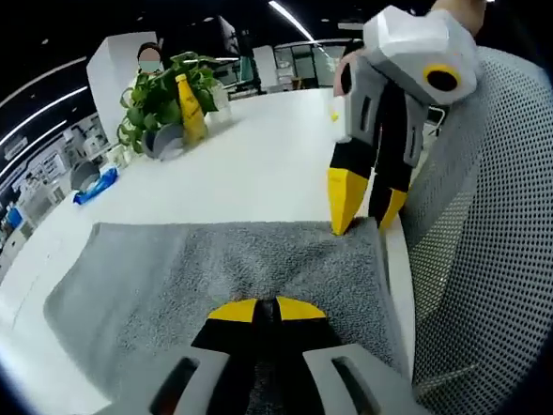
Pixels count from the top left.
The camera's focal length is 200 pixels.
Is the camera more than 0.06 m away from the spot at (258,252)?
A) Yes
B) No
A
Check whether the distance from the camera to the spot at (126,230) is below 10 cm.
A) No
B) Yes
A
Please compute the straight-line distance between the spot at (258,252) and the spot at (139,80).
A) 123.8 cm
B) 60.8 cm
B
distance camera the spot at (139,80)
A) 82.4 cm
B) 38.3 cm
B
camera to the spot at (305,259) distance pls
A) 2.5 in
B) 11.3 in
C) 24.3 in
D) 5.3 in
D
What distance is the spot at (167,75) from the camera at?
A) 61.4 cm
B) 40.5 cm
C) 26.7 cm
B
